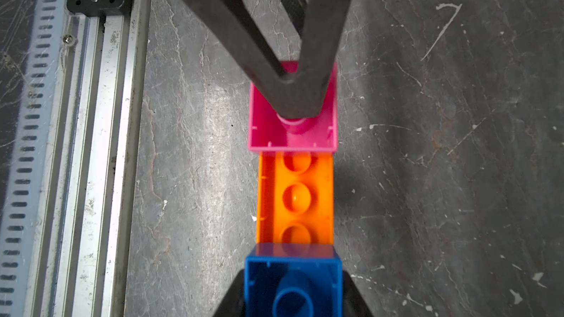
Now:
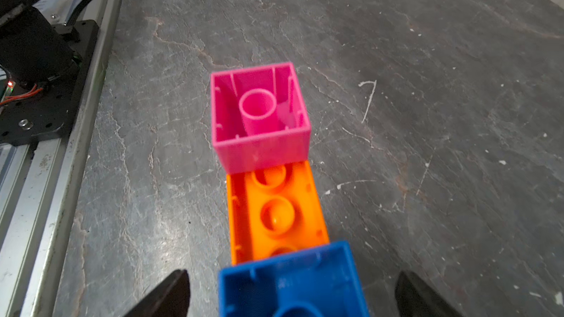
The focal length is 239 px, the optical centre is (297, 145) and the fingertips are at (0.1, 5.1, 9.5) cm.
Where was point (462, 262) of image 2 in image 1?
[462, 224]
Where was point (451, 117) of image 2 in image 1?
[535, 76]
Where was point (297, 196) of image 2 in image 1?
[317, 181]
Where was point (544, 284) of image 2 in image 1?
[531, 263]
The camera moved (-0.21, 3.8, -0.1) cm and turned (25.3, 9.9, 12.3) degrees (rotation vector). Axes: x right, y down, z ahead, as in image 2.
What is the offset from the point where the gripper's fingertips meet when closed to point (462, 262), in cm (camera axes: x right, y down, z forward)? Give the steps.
Same point in image 1: (462, 224)
Lens distortion: small
Corrected for the turn = (462, 224) rotated by (-25.3, -9.9, -12.3) degrees = (463, 308)
Shift in y = 308 - 262 = 46 px
Pixels from centre = 308 - 145 = 163 px
Depth = (focal length * move down - pixels from centre * move ahead) / shift = (239 * 3.8 - 163 * (-0.1)) / 46 = (908.2 - (-16.3)) / 46 = 924.5 / 46 = 20.1 cm
Right of the camera ≈ 13.9 cm
Down from the camera ≈ 9.3 cm
From the fingertips = (right, down, depth) - fingertips = (13.9, 9.3, 20.1) - (0.1, 5.1, 9.5) = (13.8, 4.2, 10.6) cm
If I closed now, would that point be between the fingertips? no
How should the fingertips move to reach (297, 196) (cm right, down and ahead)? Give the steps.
Same point in image 1: (317, 181)
Lens distortion: small
Corrected for the turn = (317, 181) rotated by (-25.3, -9.9, -12.3) degrees = (297, 303)
Shift in y = 303 - 196 = 107 px
Pixels from centre = 303 - 145 = 158 px
Depth = (focal length * move down - pixels from centre * move ahead) / shift = (239 * 3.8 - 158 * (-0.1)) / 107 = (908.2 - (-15.8)) / 107 = 924 / 107 = 8.6 cm
Right of the camera = (x - centre x) * depth / focal length = (297 - 297) * 8.6 / 239 = 0.0 cm
Down from the camera = (y - centre y) * depth / focal length = (196 - 145) * 8.6 / 239 = 1.8 cm
From the fingertips = (right, down, depth) - fingertips = (0.0, 1.8, 8.6) - (0.1, 5.1, 9.5) = (-0.1, -3.3, -0.9) cm
If I closed now, would that point be between the fingertips? no
